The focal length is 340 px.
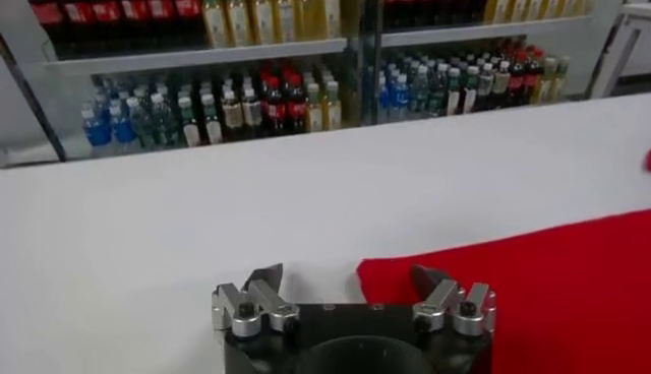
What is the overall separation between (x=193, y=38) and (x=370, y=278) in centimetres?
102.4

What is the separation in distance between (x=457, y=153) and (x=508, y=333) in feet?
0.684

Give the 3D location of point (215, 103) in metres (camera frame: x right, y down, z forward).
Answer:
(-0.386, -0.311, 1.166)

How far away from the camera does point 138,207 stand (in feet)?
1.002

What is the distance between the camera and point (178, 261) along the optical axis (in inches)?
10.09

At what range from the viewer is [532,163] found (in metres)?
0.355

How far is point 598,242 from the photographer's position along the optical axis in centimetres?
26.6

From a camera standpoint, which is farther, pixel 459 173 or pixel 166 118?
pixel 166 118

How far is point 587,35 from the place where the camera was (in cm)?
133.9

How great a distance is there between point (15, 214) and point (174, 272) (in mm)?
178

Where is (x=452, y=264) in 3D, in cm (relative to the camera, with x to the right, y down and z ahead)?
(9.5, 5.5, 25.3)

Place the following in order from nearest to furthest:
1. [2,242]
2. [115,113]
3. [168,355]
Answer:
1. [168,355]
2. [2,242]
3. [115,113]

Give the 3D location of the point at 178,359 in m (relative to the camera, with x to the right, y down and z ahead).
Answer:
(-0.088, 0.100, 0.199)

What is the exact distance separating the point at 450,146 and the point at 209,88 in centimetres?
100.5

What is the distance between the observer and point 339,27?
3.537 ft

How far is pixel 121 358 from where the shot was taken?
200mm

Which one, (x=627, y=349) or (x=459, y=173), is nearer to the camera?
(x=627, y=349)

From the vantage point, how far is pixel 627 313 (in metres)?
0.218

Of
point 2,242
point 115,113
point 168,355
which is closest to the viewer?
point 168,355

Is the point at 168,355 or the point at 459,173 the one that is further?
the point at 459,173

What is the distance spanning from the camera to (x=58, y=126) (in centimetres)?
104.3

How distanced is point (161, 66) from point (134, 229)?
0.875 m

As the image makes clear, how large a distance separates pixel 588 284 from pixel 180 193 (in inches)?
13.54
